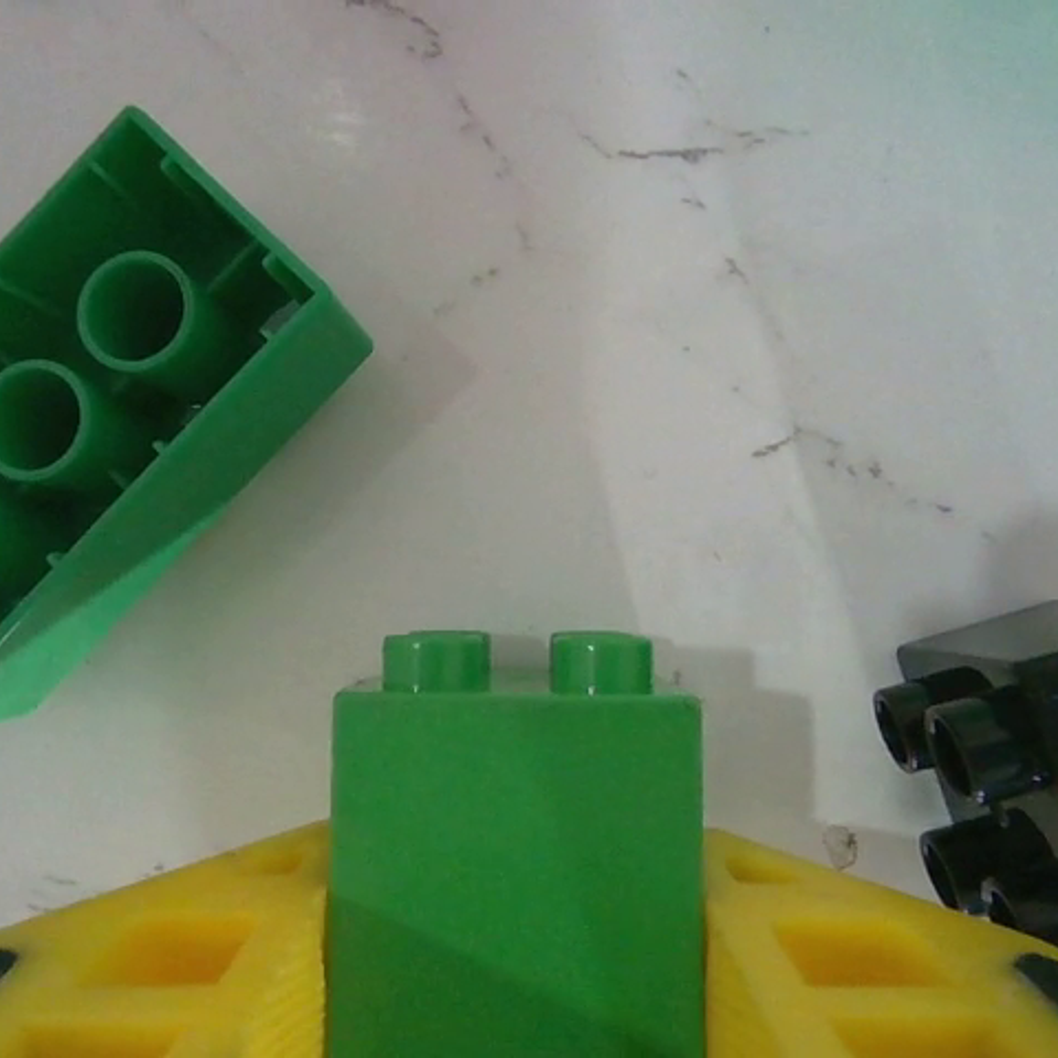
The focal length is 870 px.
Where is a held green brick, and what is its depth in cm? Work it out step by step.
Location: (514, 816)
Opposite edges: (331, 844), (702, 844)
Size in pixels = 702 - 331 = 371 px
True size ≈ 3.2 cm
Depth = focal length × true size / size in pixels = 870 × 3.2 / 371 = 7.5 cm
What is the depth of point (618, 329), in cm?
10.9
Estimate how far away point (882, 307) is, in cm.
10.6
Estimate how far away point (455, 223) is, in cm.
11.2
